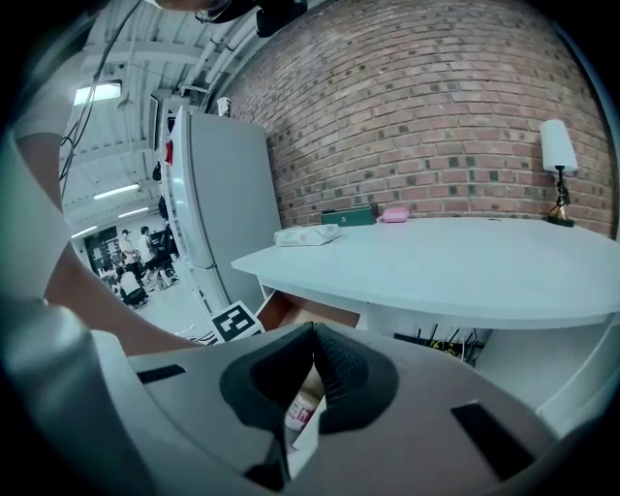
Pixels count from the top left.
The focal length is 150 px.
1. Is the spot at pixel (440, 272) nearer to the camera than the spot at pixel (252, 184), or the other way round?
the spot at pixel (440, 272)
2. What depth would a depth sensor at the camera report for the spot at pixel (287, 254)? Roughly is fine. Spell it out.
thirty-six centimetres
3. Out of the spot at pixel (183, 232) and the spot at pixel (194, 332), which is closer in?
the spot at pixel (183, 232)
